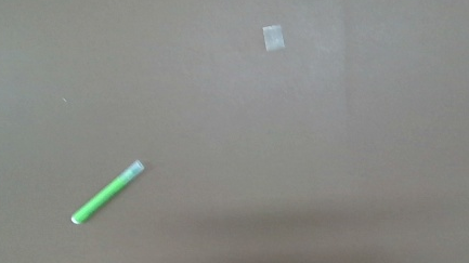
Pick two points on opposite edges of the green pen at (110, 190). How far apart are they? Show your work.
True size ~ 13.2 cm
Edges: (73, 222), (141, 164)
Apparent size = sqrt((141 - 73)**2 + (222 - 164)**2) = 89 px
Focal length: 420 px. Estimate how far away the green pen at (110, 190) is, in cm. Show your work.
Distance = focal length * true size / apparent size = 420 * 13.2 / 89 = 62.3 cm
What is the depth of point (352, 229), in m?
0.575
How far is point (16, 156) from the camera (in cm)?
60.1
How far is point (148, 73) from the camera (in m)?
0.568
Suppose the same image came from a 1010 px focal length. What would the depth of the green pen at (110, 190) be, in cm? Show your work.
Distance = focal length * true size / apparent size = 1010 * 13.2 / 89 = 149.8 cm
